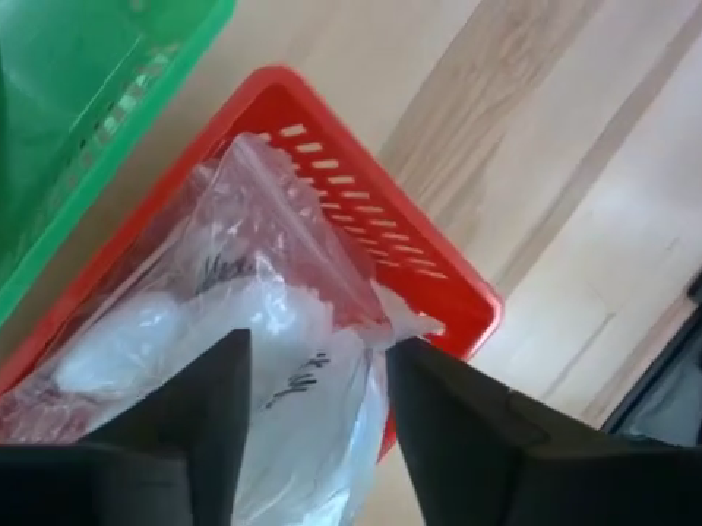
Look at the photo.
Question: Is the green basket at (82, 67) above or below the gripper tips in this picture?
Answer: Above

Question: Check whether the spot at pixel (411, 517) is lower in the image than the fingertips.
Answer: Yes

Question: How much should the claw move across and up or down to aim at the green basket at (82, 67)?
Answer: Left: 7.2 centimetres; up: 6.4 centimetres

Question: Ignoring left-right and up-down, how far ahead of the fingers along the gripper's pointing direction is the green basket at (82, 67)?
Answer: 6.2 centimetres

